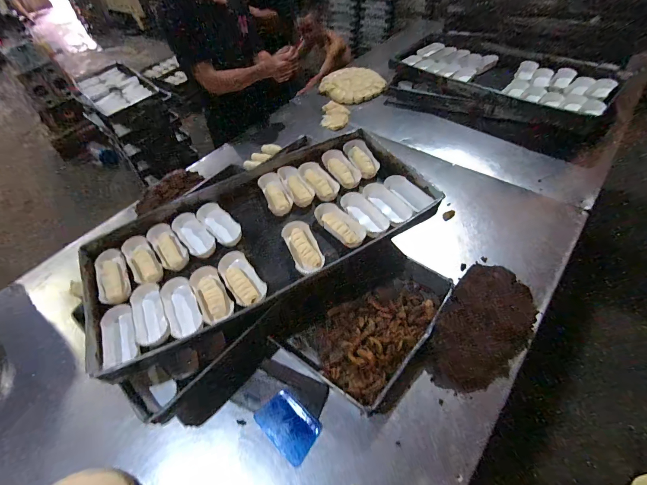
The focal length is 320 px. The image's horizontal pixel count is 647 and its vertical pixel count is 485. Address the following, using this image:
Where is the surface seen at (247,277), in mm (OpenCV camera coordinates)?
(-164, 75, 688)

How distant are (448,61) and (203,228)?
1.15 m

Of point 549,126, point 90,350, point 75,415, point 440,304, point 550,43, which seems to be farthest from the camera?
point 550,43

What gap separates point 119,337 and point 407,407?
595 mm

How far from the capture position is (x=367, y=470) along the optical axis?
59.4 centimetres

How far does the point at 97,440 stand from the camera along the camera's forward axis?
811 millimetres

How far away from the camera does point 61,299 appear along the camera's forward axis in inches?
33.45

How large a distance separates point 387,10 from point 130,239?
146.7 cm

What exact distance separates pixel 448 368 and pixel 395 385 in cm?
11.7

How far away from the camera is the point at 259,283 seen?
67.9cm

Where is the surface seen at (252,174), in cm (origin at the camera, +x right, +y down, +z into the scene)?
(-20.3, -19.5, 90.4)

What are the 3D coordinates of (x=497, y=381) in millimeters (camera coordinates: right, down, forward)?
(354, 284, 661)

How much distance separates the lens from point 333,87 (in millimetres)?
1371

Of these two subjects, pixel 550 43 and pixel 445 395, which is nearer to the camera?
pixel 445 395

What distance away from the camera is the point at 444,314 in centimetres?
71.5

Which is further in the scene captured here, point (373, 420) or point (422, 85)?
point (422, 85)

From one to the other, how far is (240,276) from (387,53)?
136.1 centimetres

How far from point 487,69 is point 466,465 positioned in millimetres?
1274

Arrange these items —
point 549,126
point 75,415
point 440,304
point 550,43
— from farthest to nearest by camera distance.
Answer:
1. point 550,43
2. point 549,126
3. point 75,415
4. point 440,304

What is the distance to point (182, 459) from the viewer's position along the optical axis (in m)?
0.61

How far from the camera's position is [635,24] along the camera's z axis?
955mm

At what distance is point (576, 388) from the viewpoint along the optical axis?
598 millimetres
